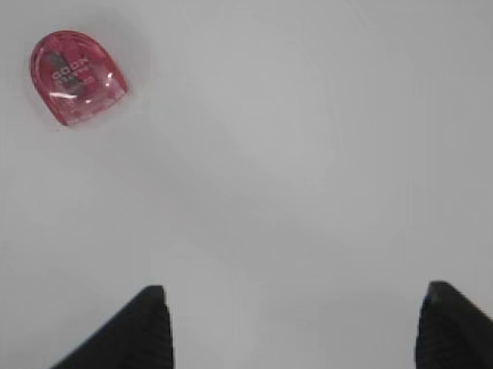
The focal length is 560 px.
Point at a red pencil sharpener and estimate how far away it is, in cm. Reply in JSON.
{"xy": [76, 80], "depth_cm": 26.5}
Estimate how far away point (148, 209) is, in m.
0.288
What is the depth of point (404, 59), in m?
0.327
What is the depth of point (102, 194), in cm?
28.2
